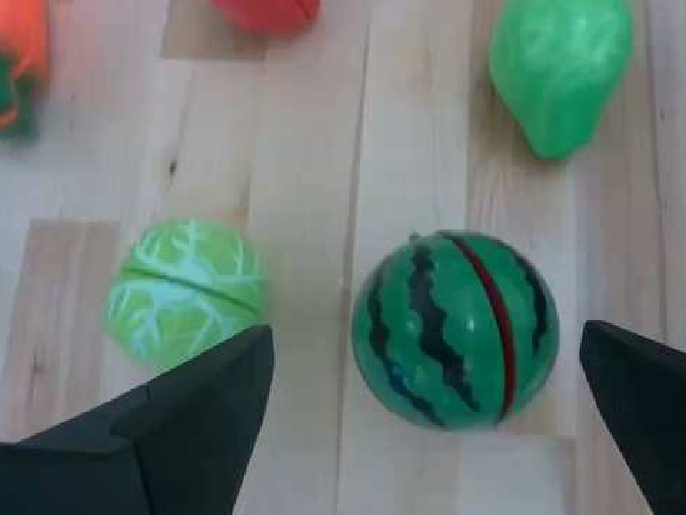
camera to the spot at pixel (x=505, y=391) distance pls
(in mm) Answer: 115 mm
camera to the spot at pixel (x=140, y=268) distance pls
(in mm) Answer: 145 mm
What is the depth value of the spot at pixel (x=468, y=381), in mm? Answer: 114 mm
